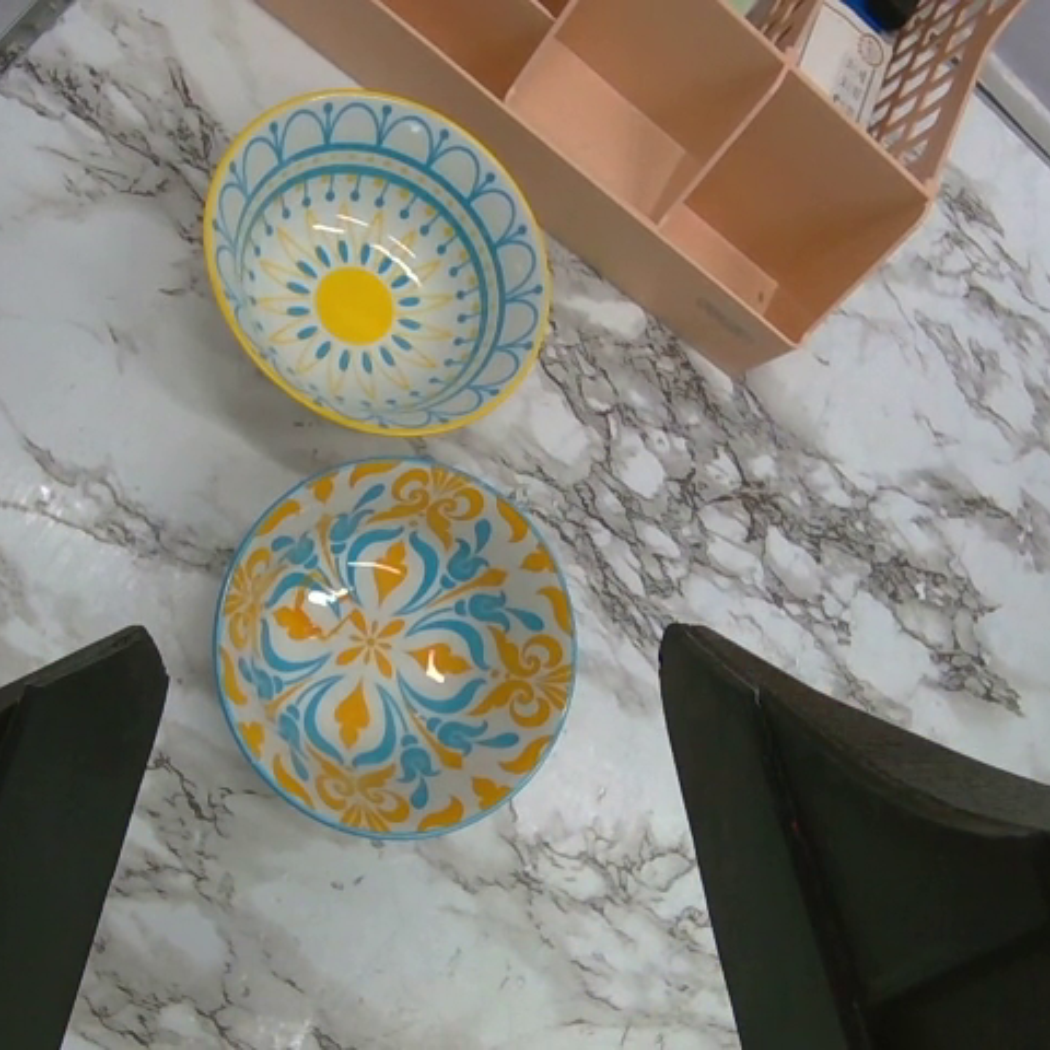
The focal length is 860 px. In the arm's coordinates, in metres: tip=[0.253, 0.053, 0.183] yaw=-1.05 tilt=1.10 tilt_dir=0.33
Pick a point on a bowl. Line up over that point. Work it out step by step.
Bowl: pixel (379, 250)
Spot straight below the gripper: (266, 670)
Error right in the picture ≈ 0.039 m
Error up in the picture ≈ 0.164 m
Picture right, in the arm's axes = (cos(yaw), sin(yaw)) = (cos(-1.05), sin(-1.05)) = (0.498, -0.867)
Picture up, in the arm's axes = (-sin(yaw), cos(yaw)) = (0.867, 0.498)
Move = error right × picture right + error up × picture up = 0.039 × (0.498, -0.867) + 0.164 × (0.867, 0.498) = (0.162, 0.048) m
New position = tip + move = (0.253, 0.053) + (0.162, 0.048) = (0.415, 0.101) m
Distance to move = √(0.162² + 0.048²) = 0.169 m
Lined up before moving (within 0.02 m)? 0.169 ≥ 0.02, so no
